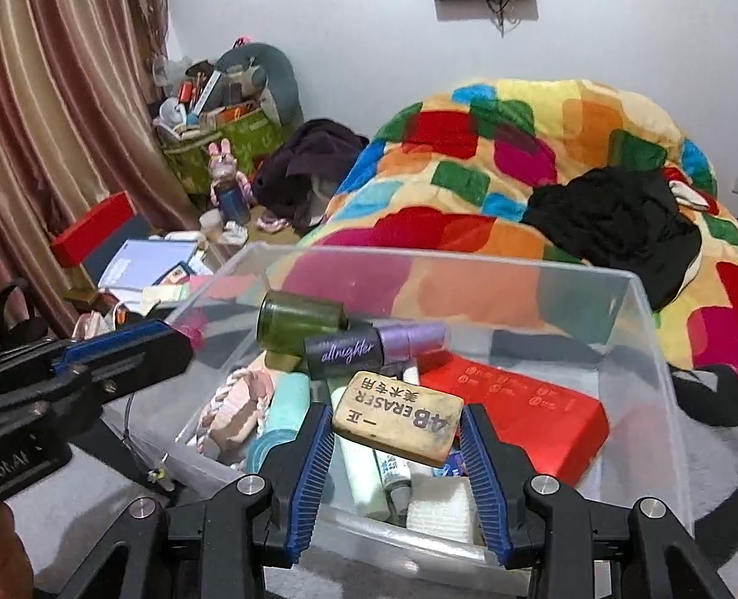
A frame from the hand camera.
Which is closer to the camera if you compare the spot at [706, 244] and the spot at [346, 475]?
spot at [346, 475]
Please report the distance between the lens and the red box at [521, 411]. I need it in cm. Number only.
17.2
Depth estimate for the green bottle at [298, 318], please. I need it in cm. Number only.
23.2
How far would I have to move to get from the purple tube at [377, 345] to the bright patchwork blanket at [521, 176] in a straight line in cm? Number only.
59.3
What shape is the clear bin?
The clear bin is rectangular.
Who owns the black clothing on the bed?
Can't tell from the photo.
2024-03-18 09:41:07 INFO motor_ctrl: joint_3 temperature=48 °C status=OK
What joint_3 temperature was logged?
48 °C
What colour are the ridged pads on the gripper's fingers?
The ridged pads are blue.
